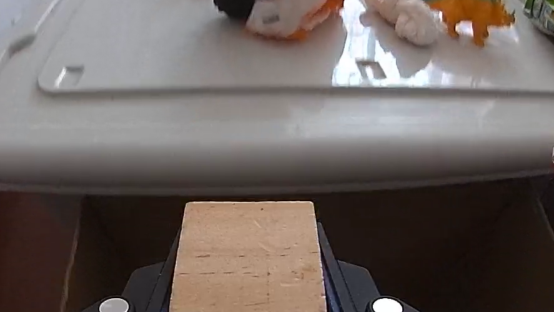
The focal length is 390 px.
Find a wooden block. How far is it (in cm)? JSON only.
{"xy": [248, 282], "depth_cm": 8.2}
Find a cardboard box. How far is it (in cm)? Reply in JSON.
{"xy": [437, 257], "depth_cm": 35.2}
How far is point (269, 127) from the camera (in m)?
0.221
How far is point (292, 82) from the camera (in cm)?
25.9
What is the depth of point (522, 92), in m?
0.260
